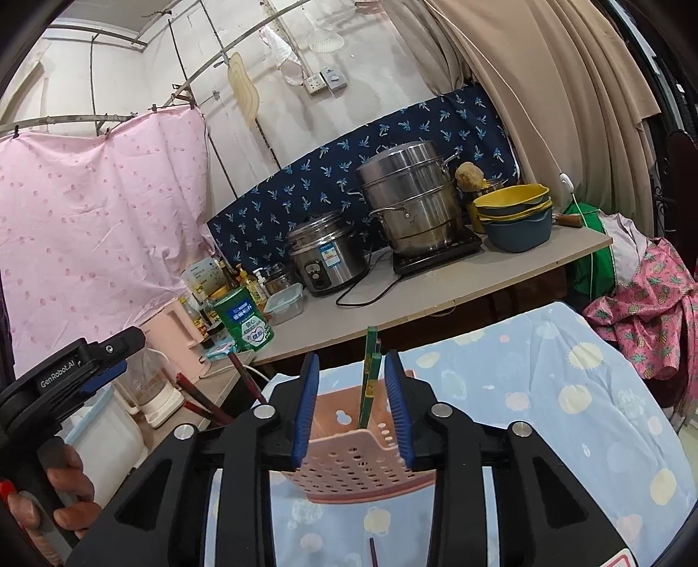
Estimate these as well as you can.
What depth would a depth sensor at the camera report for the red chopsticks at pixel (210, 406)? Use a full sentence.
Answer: The red chopsticks at pixel (210, 406) have a depth from the camera of 220 mm.
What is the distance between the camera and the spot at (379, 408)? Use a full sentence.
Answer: The camera is separated from the spot at (379, 408) by 276 mm.
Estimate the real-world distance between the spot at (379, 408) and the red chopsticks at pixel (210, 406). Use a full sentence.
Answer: The segment joining the spot at (379, 408) and the red chopsticks at pixel (210, 406) has a length of 177 mm.
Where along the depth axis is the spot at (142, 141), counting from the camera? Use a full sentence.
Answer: The distance between the camera and the spot at (142, 141) comes out to 797 mm.
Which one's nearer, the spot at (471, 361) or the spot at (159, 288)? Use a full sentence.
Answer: Of the spot at (159, 288) and the spot at (471, 361), the one nearer the lens is the spot at (471, 361).
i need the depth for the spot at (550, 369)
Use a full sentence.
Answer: From where the picture was taken, the spot at (550, 369) is about 310 mm away.
